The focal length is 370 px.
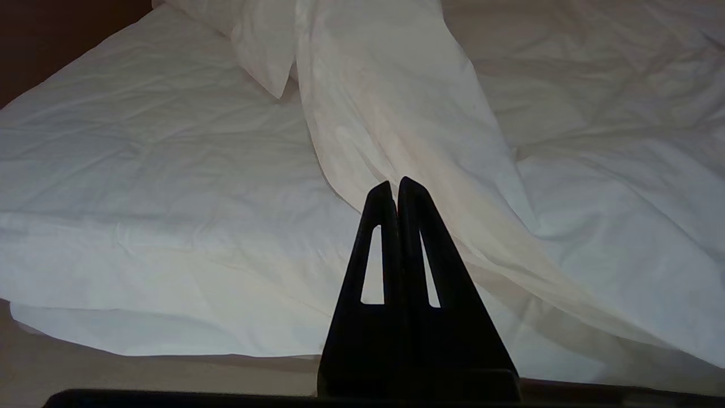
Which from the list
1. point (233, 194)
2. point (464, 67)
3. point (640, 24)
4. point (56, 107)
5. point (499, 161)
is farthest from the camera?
point (640, 24)

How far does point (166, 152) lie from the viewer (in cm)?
52.4

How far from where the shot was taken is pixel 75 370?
2.857 ft

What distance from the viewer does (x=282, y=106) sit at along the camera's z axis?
60.4 centimetres

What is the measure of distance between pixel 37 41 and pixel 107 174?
1386mm

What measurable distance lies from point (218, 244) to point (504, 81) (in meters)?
0.467

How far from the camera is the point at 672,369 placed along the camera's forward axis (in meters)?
0.469

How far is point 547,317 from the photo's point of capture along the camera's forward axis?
0.448m

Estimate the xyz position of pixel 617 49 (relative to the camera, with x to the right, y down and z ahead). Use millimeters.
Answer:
(445, -284, 650)

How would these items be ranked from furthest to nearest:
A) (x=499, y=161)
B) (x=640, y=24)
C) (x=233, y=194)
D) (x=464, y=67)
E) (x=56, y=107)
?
(x=640, y=24), (x=56, y=107), (x=233, y=194), (x=464, y=67), (x=499, y=161)

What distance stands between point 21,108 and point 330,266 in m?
0.621

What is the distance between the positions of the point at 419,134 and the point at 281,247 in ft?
0.734

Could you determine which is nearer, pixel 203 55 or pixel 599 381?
pixel 599 381

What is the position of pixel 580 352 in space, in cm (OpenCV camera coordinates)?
(27.8, 18.5, 47.6)

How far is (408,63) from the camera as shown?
332mm

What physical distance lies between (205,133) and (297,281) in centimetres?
27.4

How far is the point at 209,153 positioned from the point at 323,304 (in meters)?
0.263

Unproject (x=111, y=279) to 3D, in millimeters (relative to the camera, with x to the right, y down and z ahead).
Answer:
(-366, 101, 527)

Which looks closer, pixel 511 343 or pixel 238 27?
pixel 511 343

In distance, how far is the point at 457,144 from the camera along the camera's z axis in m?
0.304

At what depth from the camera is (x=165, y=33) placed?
0.844 meters

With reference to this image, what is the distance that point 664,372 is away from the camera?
1.560 ft

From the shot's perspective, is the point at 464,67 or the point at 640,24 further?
the point at 640,24
